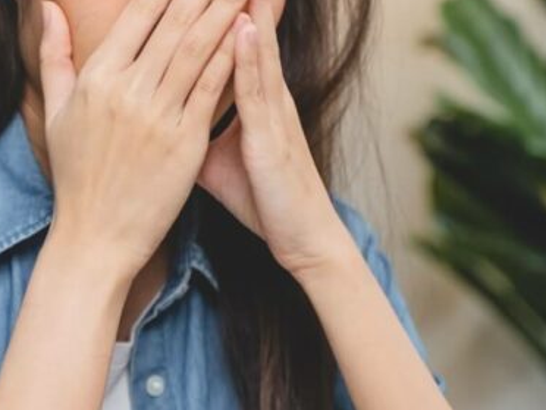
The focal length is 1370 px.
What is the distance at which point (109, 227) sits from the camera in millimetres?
801

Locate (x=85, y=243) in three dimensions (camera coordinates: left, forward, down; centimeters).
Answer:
(11, 79, 2)

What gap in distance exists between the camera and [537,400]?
8.01 feet

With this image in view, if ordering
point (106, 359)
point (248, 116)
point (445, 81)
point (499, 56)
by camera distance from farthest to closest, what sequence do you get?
point (445, 81), point (499, 56), point (248, 116), point (106, 359)

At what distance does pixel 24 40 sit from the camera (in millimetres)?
931

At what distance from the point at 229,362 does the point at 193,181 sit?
212 mm

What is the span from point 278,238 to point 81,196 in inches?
6.4

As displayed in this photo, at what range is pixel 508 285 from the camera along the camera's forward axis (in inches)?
86.5

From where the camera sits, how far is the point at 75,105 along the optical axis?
2.75 ft

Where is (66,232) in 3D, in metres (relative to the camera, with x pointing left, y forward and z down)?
(0.12, 0.80, 0.02)

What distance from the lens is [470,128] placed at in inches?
80.1

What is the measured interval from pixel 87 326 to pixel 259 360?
0.28 metres

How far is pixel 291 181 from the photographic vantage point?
3.00ft

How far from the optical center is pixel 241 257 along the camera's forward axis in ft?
3.45

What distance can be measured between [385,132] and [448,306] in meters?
0.35

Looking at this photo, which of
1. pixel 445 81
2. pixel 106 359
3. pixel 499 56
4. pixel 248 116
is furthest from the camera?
pixel 445 81

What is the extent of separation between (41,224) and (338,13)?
29cm

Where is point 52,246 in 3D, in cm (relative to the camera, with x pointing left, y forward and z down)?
(13, 79, 2)

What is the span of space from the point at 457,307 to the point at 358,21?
1601 millimetres

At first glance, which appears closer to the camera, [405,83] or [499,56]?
[499,56]

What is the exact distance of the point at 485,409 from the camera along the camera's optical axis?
2521mm

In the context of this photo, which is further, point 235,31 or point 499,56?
point 499,56
